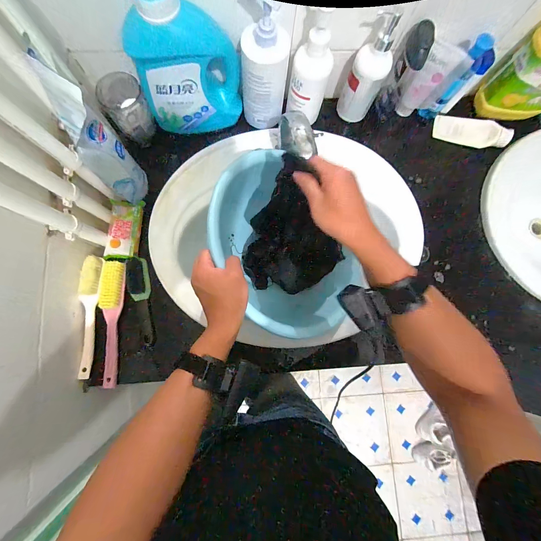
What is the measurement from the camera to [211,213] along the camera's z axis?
1.252ft

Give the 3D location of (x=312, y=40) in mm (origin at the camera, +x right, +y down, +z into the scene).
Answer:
(68, -370, 433)

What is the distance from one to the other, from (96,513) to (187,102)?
580 millimetres

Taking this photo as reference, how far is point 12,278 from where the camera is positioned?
0.374 m

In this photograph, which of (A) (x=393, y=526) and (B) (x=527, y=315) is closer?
(A) (x=393, y=526)

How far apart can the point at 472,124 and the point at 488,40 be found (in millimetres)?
159

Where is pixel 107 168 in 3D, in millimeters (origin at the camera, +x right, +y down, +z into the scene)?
(-254, -159, 415)

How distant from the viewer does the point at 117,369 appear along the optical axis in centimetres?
48.9

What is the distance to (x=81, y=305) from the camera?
18.93 inches

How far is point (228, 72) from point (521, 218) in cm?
83.5

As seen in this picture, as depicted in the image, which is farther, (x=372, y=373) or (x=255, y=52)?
(x=372, y=373)

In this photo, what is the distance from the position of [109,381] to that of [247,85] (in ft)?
1.938

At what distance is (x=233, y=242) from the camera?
53.9 cm

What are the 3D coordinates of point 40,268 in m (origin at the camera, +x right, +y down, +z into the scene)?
(-0.346, -0.004, 0.402)

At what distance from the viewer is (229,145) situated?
53.9 centimetres

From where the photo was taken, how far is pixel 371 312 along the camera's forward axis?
0.327m

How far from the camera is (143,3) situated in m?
0.349

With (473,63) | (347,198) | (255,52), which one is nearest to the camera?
(347,198)

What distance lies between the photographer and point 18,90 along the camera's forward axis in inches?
13.48

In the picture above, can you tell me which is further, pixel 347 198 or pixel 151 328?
pixel 151 328

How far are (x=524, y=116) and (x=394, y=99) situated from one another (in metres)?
0.287

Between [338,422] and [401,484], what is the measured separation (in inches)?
14.99

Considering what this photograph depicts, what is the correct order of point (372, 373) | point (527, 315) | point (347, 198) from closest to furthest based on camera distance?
point (347, 198) < point (527, 315) < point (372, 373)
